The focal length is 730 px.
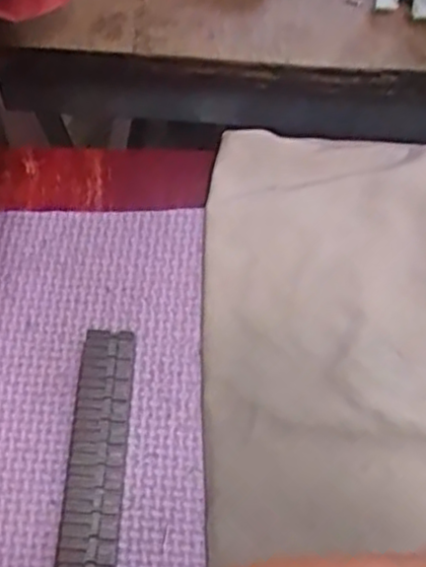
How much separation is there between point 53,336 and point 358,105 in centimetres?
17.6

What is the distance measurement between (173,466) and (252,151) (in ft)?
0.471

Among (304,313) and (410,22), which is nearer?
(304,313)

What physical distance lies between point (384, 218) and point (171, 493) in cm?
14.1

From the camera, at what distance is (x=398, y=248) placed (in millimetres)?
297

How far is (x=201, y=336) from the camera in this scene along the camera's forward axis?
0.278 meters

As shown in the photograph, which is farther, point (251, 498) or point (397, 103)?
point (397, 103)

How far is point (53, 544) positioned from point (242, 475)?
0.067 meters

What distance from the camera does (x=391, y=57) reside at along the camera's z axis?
0.311 meters

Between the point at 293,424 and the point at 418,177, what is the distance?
123 mm

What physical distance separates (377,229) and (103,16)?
0.498ft

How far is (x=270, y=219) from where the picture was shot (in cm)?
30.3

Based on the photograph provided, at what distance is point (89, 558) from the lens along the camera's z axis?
22.7 cm

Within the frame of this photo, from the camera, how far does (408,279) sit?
0.290 m

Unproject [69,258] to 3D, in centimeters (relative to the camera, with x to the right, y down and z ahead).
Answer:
(-5.8, -1.0, 29.6)

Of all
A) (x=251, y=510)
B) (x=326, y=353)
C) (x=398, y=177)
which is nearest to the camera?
(x=251, y=510)

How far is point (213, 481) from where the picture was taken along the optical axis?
24.9 cm

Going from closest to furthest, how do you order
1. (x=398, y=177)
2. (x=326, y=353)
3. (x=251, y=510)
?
(x=251, y=510)
(x=326, y=353)
(x=398, y=177)

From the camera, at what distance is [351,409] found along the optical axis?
258 millimetres

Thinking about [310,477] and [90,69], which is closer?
[310,477]

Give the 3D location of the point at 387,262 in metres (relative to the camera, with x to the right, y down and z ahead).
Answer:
(0.069, -0.008, 0.294)

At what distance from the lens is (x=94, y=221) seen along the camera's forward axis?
30.4 centimetres

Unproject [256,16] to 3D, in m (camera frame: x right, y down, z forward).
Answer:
(0.019, -0.117, 0.326)
